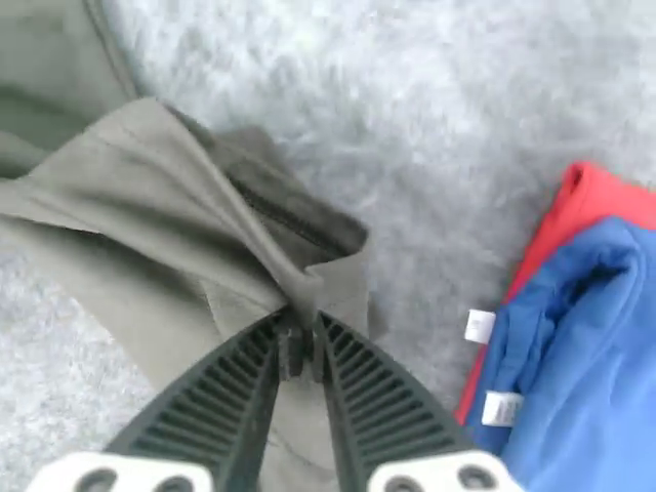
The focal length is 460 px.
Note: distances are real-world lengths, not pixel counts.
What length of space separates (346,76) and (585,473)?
0.654ft

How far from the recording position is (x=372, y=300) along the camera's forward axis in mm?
220

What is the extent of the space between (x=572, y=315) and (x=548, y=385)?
0.095 ft

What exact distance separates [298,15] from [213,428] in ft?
0.55

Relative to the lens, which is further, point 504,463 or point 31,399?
point 31,399

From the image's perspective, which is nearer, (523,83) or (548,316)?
(548,316)

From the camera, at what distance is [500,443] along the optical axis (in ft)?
0.63

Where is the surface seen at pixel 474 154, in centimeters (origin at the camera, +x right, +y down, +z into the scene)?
(6.2, -4.2, 21.2)

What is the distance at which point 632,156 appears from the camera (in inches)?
8.71

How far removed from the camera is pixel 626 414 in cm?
20.5

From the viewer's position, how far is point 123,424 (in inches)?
8.55

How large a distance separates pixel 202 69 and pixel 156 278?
8.9cm

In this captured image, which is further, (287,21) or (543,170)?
(543,170)

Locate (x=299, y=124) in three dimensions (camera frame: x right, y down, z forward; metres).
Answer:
(-0.017, -0.053, 0.201)

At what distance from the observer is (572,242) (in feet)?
0.62

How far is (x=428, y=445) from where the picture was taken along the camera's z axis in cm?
8.4

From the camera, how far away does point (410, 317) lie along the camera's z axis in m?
0.22

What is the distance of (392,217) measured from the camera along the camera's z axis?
21.4 centimetres

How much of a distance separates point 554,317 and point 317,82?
13.9cm

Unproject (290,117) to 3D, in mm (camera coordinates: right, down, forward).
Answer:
(-21, -56, 200)

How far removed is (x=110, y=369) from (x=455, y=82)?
0.20 m
